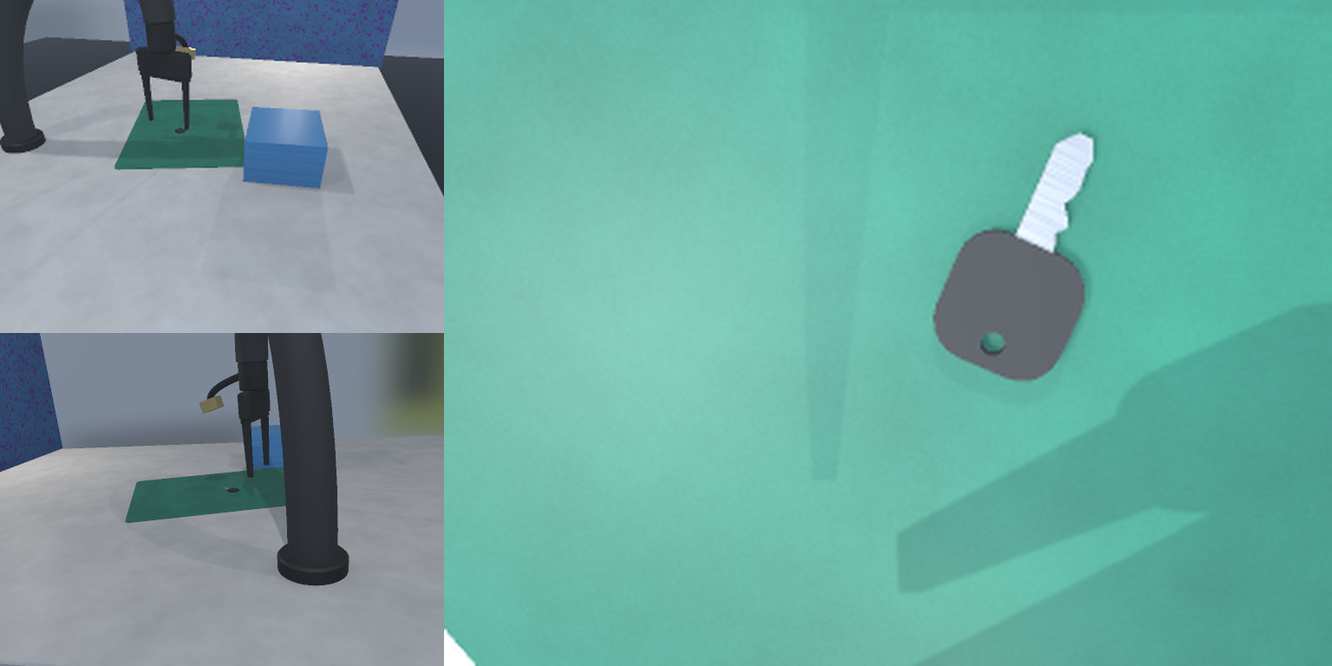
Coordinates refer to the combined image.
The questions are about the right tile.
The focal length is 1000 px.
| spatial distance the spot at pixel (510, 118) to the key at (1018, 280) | 86mm |
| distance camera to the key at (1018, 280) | 166mm |
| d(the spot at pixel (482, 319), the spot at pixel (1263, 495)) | 139mm |
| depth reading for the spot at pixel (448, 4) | 172mm |
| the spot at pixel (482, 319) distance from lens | 183mm |
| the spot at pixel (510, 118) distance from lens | 174mm |
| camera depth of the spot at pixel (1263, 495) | 171mm |
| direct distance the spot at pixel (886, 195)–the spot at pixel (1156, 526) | 75mm |
